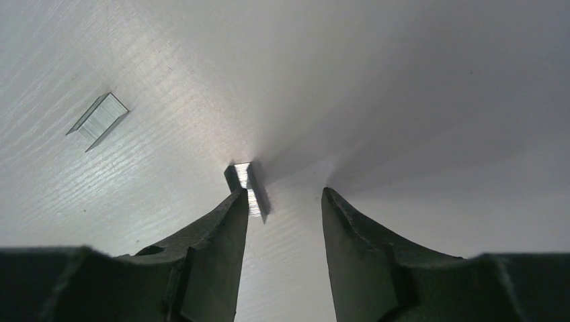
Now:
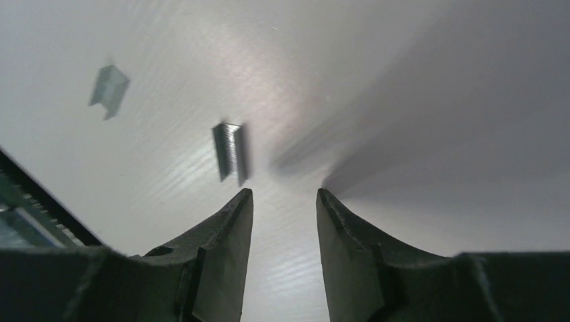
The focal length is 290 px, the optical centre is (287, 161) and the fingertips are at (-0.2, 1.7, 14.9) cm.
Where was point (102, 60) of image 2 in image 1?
[96, 87]
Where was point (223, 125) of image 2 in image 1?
[233, 167]
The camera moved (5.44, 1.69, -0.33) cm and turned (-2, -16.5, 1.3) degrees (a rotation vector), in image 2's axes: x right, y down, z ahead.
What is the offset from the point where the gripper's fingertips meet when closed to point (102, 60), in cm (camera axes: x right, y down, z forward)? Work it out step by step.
Same point in image 1: (96, 87)
Lens distortion: small
With the camera's turn undone = (96, 87) rotated by (2, 16.5, -1.3) degrees = (197, 89)
Shift in x = 197 - 102 = 95 px
Pixels from centre = 197 - 287 = -90 px
Depth = (focal length * move right - pixels from centre * move ahead) / shift = (290 * 5.44 - (-90) * (-0.33)) / 95 = (1577.6 - 29.7) / 95 = 1547.9 / 95 = 16.3 cm
Right of the camera ~ -10.6 cm
Down from the camera ~ -5.8 cm
From the fingertips = (right, down, depth) - fingertips = (-10.6, -5.8, 16.3) - (-0.2, 1.7, 14.9) = (-10.4, -7.5, 1.4) cm
Between the fingers? no
